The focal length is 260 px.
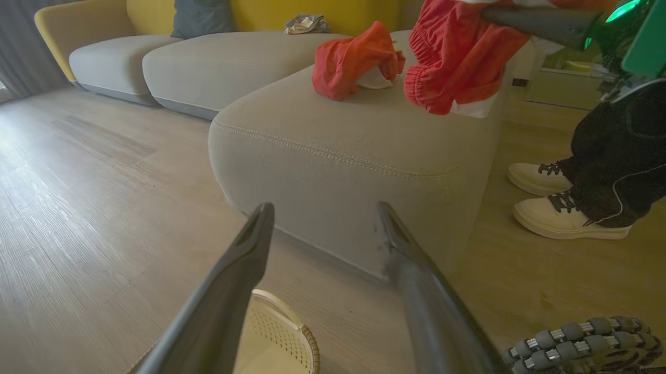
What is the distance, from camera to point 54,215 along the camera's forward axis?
0.844 meters

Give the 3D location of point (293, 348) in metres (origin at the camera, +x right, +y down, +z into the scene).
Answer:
(-0.068, 0.301, 0.448)

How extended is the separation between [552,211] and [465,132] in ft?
1.516

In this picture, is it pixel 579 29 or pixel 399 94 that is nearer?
pixel 579 29

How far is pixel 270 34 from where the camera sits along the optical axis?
1.208 metres

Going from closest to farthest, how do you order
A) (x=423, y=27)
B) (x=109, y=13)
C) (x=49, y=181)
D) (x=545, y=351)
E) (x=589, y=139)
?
(x=423, y=27) < (x=545, y=351) < (x=589, y=139) < (x=49, y=181) < (x=109, y=13)

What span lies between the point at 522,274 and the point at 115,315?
0.946 meters

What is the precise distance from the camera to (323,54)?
46.1 cm

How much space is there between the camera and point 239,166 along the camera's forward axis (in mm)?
537

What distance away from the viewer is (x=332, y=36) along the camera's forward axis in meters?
1.082

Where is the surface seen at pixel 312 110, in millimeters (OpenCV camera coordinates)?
(-35, -131, 480)

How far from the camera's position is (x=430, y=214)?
1.186ft

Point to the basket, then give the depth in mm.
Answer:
(291, 338), 428 mm

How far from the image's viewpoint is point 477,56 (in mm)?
203

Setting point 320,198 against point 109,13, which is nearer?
point 320,198

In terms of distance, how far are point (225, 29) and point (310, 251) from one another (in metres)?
1.437

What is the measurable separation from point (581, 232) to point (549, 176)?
0.185 meters

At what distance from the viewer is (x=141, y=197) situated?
895mm
